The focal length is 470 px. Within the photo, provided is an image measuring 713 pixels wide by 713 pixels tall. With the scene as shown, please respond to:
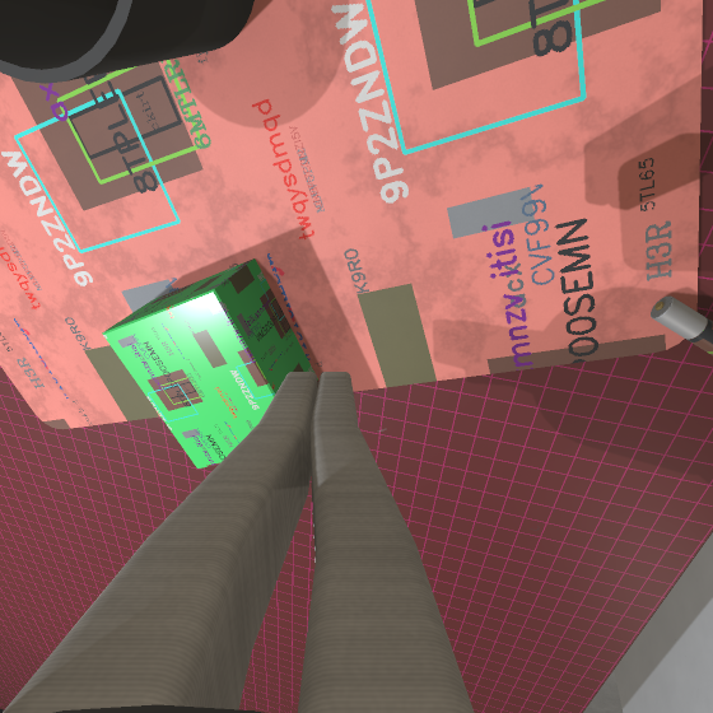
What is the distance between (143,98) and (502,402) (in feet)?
0.690

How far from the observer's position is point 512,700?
0.359m

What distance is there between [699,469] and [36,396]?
38.5 centimetres

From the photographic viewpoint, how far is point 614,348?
203 millimetres

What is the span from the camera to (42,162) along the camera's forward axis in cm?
22.3

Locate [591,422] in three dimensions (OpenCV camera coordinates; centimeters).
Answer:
(11.2, 3.1, 22.5)

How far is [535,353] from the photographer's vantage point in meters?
0.212

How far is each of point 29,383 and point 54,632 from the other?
352mm

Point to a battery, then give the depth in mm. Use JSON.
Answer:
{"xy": [684, 322], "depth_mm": 181}

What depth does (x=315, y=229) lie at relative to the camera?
0.682 feet

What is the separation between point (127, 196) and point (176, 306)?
68 mm

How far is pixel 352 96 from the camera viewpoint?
0.178 metres

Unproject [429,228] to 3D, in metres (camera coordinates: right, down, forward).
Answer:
(0.031, -0.053, 0.196)

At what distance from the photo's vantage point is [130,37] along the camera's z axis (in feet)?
0.372

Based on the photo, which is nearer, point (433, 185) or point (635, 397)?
point (433, 185)

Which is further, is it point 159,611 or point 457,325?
point 457,325

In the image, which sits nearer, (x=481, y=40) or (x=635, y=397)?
(x=481, y=40)

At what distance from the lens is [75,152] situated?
21.6cm

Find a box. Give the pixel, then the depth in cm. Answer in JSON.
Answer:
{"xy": [210, 358], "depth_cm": 20.6}
